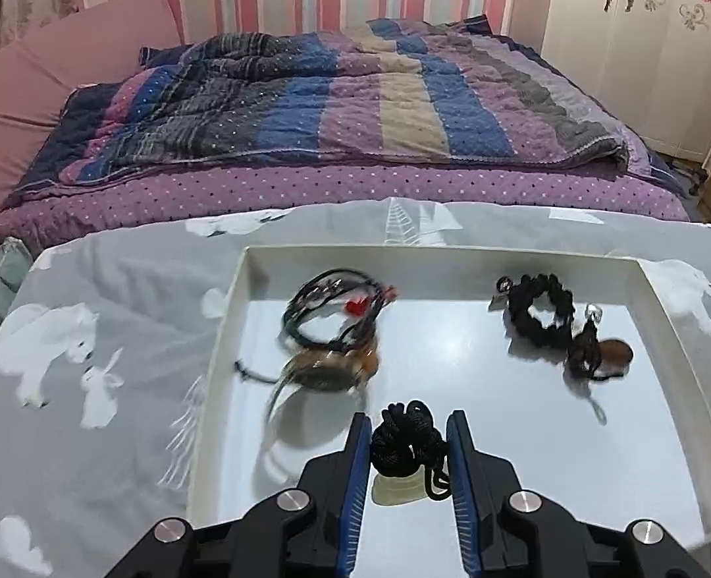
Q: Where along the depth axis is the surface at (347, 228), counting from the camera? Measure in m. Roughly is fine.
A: about 0.4 metres
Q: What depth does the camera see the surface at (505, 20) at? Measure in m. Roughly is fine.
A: about 2.2 metres
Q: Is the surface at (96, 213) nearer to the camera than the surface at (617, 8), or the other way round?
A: the surface at (96, 213)
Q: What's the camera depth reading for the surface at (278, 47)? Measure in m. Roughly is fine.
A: about 1.4 metres
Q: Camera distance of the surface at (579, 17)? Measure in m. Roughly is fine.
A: about 1.6 metres
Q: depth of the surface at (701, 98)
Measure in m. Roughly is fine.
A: about 1.8 metres
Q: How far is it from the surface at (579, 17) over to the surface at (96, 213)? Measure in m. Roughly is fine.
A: about 2.4 metres
